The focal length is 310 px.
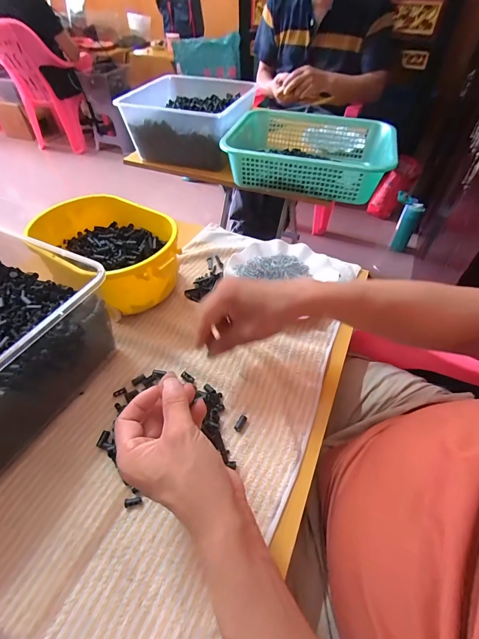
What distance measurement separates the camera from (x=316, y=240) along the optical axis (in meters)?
1.503

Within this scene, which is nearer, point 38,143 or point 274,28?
point 274,28

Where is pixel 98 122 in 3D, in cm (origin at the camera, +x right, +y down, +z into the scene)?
(-94.8, -132.6, 210.4)

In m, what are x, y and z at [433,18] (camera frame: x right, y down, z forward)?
(0.831, -1.286, 1.338)

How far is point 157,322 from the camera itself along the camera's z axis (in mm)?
478

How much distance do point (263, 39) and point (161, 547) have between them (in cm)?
161.8

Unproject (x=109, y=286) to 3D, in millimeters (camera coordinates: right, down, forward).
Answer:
(-173, -43, 416)

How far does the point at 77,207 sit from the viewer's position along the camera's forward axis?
526mm

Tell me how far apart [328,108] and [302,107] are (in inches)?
5.34

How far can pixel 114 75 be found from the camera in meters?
2.136

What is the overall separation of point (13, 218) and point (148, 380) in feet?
6.463

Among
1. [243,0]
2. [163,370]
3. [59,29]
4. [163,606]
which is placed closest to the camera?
[163,606]

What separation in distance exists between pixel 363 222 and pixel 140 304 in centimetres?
153.8

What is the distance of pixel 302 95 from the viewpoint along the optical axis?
1154 mm

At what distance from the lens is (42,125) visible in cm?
215.6

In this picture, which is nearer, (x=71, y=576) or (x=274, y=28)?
(x=71, y=576)

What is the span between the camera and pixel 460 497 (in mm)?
228

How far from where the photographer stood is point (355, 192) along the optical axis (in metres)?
0.705

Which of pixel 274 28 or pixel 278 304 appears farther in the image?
pixel 274 28

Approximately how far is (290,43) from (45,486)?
158.0 centimetres

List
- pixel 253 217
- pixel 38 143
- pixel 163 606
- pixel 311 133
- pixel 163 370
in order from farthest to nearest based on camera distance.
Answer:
1. pixel 38 143
2. pixel 253 217
3. pixel 311 133
4. pixel 163 370
5. pixel 163 606

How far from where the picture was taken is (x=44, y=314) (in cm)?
37.4

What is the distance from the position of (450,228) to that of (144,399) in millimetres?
1537
